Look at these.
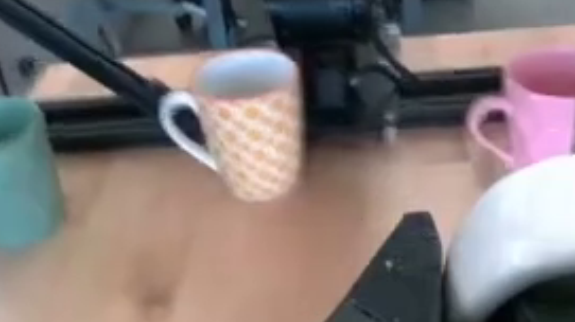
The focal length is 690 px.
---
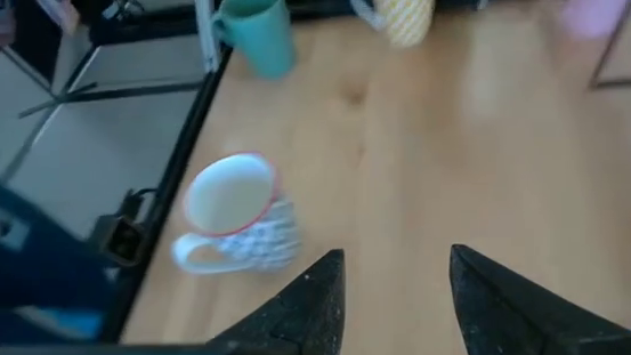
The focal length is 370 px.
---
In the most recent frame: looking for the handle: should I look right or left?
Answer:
left
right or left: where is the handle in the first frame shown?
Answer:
left
